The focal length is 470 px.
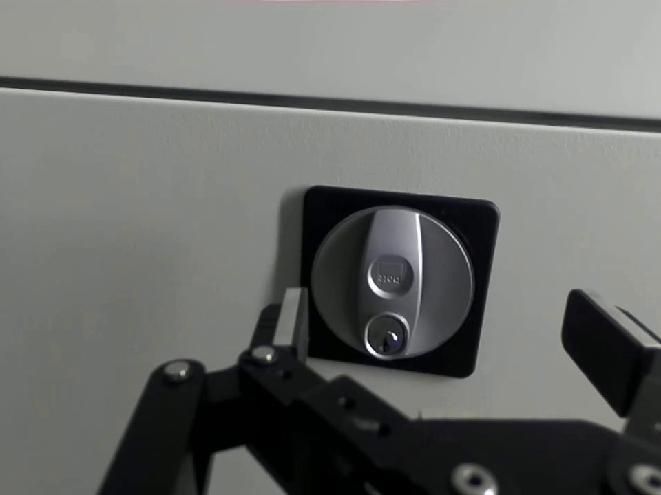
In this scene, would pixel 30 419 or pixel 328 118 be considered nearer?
pixel 328 118

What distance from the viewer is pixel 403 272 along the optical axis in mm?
217

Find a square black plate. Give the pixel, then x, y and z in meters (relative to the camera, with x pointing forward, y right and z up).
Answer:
(474,227), at (0.217, 0.067, 0.009)

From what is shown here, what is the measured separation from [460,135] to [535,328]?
0.101 meters

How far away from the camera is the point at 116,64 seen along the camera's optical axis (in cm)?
24.6

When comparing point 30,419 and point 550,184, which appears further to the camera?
point 30,419

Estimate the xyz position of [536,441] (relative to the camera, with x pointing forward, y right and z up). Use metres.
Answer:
(0.083, 0.036, -0.034)

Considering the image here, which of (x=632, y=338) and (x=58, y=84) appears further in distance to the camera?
(x=58, y=84)

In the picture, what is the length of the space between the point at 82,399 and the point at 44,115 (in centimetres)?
16.3

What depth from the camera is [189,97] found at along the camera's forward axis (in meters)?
0.246

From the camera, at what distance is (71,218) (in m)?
0.261

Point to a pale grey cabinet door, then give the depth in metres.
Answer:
[78, 275], 0.266 metres

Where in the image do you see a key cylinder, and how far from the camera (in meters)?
[387, 335], 0.223 meters

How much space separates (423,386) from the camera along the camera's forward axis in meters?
0.243

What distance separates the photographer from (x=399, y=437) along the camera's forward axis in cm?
8.0

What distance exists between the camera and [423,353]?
0.235 metres

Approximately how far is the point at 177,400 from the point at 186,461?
0.055 ft

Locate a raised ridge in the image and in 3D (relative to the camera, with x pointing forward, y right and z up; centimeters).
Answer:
(394, 234), at (21.7, 3.0, 0.6)

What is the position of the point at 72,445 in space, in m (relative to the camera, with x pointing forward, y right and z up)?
(0.291, -0.157, -0.121)

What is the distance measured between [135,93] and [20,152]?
73mm

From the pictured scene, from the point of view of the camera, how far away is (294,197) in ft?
0.771

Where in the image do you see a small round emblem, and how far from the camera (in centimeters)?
(391,275), 21.8 centimeters
